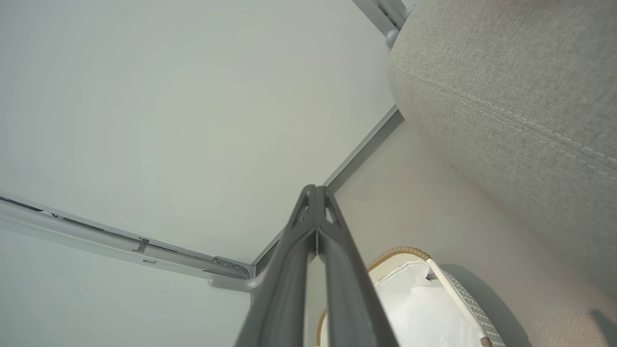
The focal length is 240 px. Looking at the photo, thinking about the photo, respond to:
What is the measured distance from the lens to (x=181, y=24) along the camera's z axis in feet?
1.579

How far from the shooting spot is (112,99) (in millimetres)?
530

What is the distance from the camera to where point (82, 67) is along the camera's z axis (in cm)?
48.0

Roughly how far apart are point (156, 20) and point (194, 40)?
74 millimetres

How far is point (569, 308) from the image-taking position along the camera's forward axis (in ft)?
0.975

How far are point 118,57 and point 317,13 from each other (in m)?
0.446

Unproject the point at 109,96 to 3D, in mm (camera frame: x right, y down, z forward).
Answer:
(-462, -219, 526)

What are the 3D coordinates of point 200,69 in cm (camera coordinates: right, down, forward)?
(-25.2, -28.3, 54.0)

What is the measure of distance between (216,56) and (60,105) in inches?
14.82

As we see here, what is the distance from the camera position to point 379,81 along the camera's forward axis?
0.650 m

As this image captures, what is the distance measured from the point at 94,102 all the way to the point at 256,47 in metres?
0.396

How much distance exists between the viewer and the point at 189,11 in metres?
0.471

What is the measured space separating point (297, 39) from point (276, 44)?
5.1 centimetres

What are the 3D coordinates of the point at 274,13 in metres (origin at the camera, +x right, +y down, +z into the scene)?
(-0.078, -0.391, 0.509)

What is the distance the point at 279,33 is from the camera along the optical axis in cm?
53.5

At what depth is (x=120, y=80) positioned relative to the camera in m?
0.513

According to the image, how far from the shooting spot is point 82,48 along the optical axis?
46.1 centimetres

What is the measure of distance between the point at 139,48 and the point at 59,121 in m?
0.273
